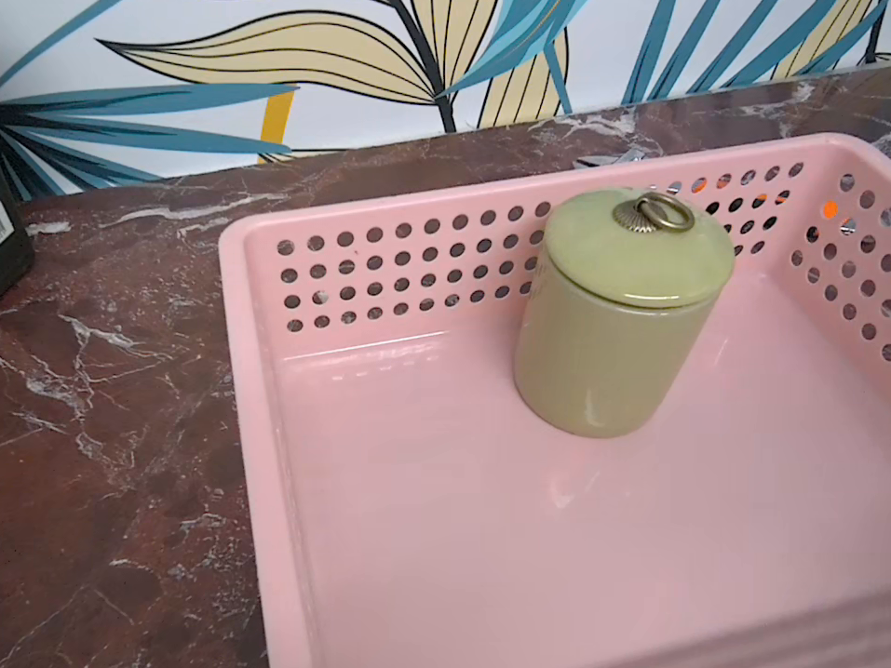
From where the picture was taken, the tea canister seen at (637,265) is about 0.255 m away.
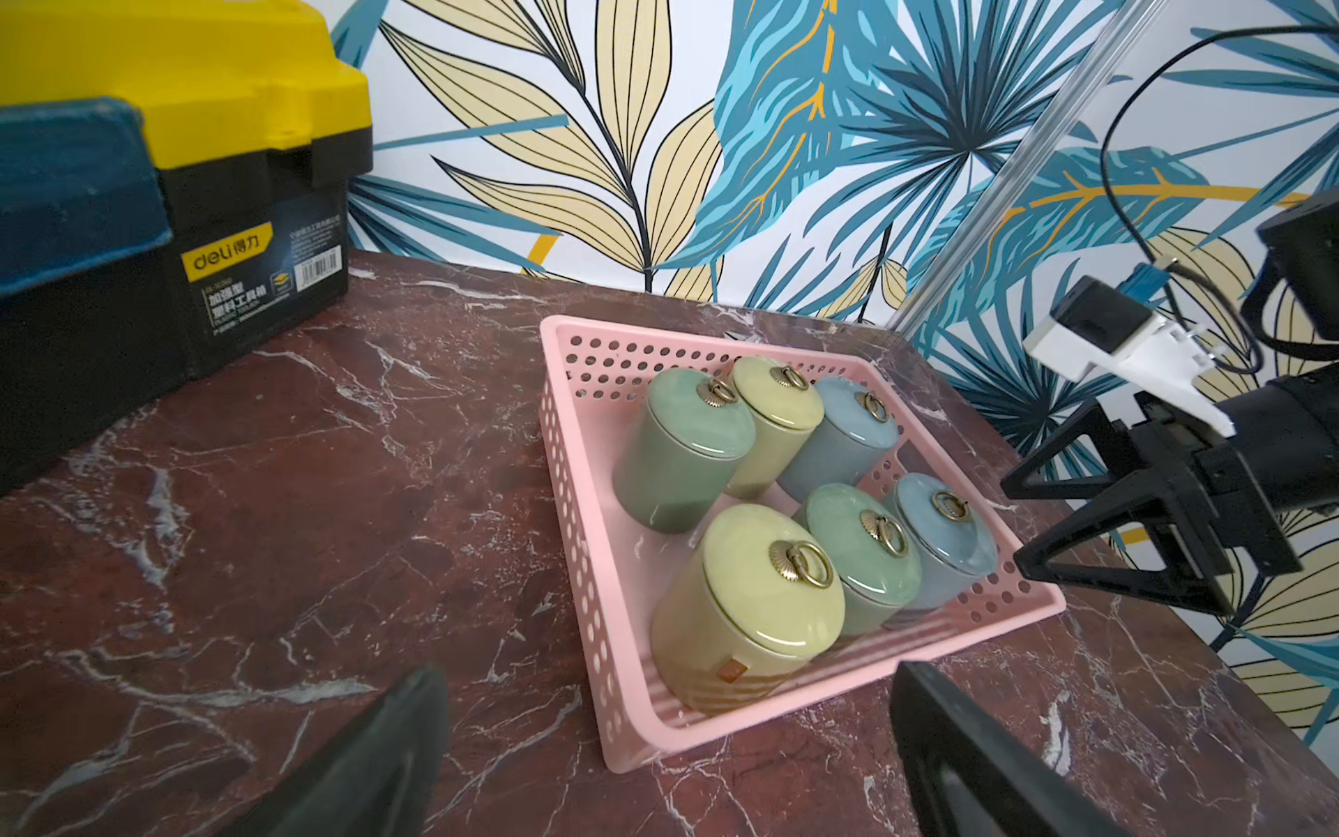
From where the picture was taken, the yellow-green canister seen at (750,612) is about 0.218 m away.
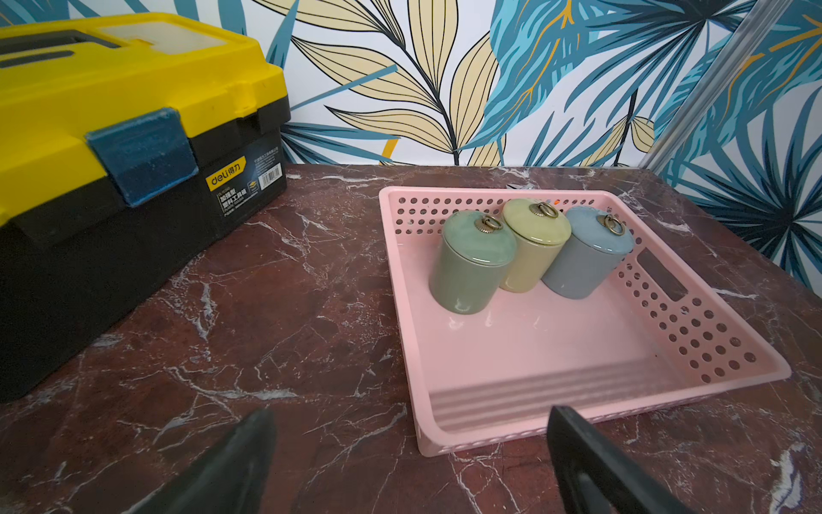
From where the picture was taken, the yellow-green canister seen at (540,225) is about 0.317 m away.
